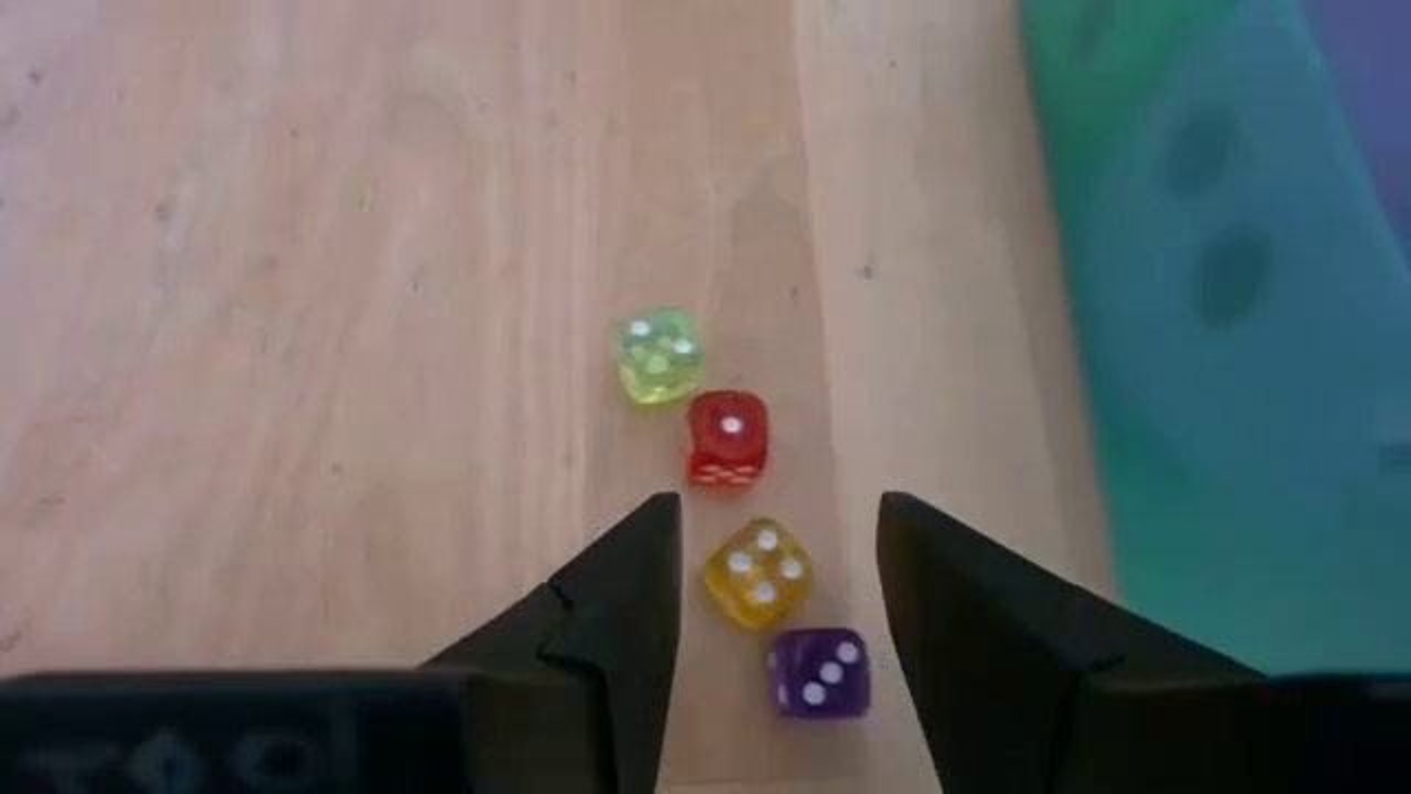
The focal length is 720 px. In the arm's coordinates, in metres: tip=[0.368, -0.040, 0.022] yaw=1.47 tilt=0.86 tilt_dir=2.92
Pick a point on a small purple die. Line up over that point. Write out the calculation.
Small purple die: pixel (821, 682)
Spot straight below the gripper: (765, 545)
Offset right in the picture ≈ 0.009 m
Offset up in the picture ≈ -0.021 m
Picture right, in the arm's axes = (cos(yaw), sin(yaw)) = (cos(1.47), sin(1.47)) = (0.101, 0.995)
Picture up, in the arm's axes = (-sin(yaw), cos(yaw)) = (-0.995, 0.101)
Move = offset right × picture right + offset up × picture up = 0.009 × (0.101, 0.995) + (-0.021) × (-0.995, 0.101) = (0.022, 0.007) m
Target = tip + move = (0.368, -0.040) + (0.022, 0.007) = (0.390, -0.033) m
Distance to move = √(0.022² + 0.007²) = 0.023 m
Lined up before the move (within 0.02 m)? 0.023 ≥ 0.02, so no
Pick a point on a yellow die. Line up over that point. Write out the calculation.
Yellow die: pixel (757, 574)
Spot straight below the gripper: (765, 545)
Offset right in the picture ≈ 0.000 m
Offset up in the picture ≈ -0.005 m
Picture right, in the arm's axes = (cos(yaw), sin(yaw)) = (cos(1.47), sin(1.47)) = (0.101, 0.995)
Picture up, in the arm's axes = (-sin(yaw), cos(yaw)) = (-0.995, 0.101)
Move = offset right × picture right + offset up × picture up = 0.000 × (0.101, 0.995) + (-0.005) × (-0.995, 0.101) = (0.005, -0.001) m
Target = tip + move = (0.368, -0.040) + (0.005, -0.001) = (0.373, -0.041) m
Distance to move = √(0.005² + (-0.001)²) = 0.005 m
Lined up before the move (within 0.02 m)? 0.005 < 0.02, so yes
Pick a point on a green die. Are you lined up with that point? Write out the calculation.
Green die: pixel (658, 338)
Spot straight below the gripper: (765, 545)
Offset right in the picture ≈ -0.019 m
Offset up in the picture ≈ 0.036 m
Picture right, in the arm's axes = (cos(yaw), sin(yaw)) = (cos(1.47), sin(1.47)) = (0.101, 0.995)
Picture up, in the arm's axes = (-sin(yaw), cos(yaw)) = (-0.995, 0.101)
Move = offset right × picture right + offset up × picture up = -0.019 × (0.101, 0.995) + 0.036 × (-0.995, 0.101) = (-0.038, -0.015) m
Target = tip + move = (0.368, -0.040) + (-0.038, -0.015) = (0.330, -0.055) m
Distance to move = √((-0.038)² + (-0.015)²) = 0.041 m
Lined up (within 0.02 m)? 0.041 ≥ 0.02, so no
